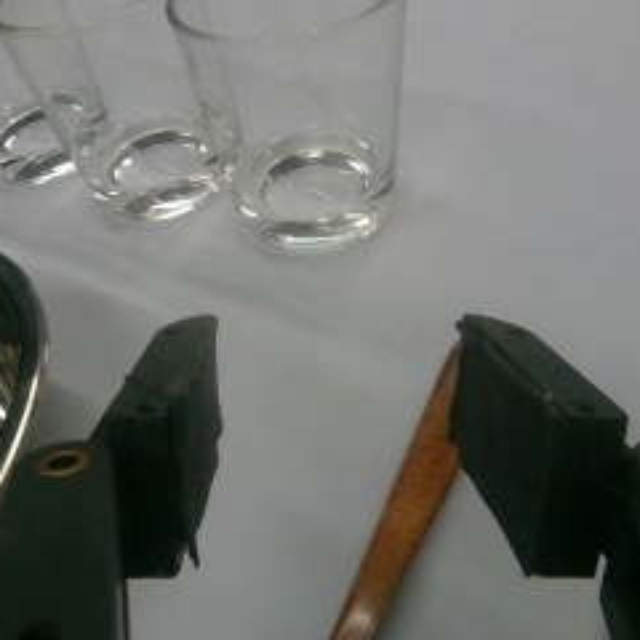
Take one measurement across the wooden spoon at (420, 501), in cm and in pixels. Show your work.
Actual span ≈ 1.2 cm
Endpoints: (393, 490), (437, 509)
Apparent span = √((437 - 393)² + (509 - 490)²) = 48 px
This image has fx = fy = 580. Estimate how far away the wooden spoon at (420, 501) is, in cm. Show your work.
Distance from the camera = focal length × actual span / apparent span = 580 × 1.2 / 48 = 14.5 cm
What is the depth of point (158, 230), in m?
0.240
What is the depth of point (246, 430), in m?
0.176
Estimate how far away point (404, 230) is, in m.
0.219
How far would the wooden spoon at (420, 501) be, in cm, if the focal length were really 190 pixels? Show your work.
Distance from the camera = focal length × actual span / apparent span = 190 × 1.2 / 48 = 4.8 cm
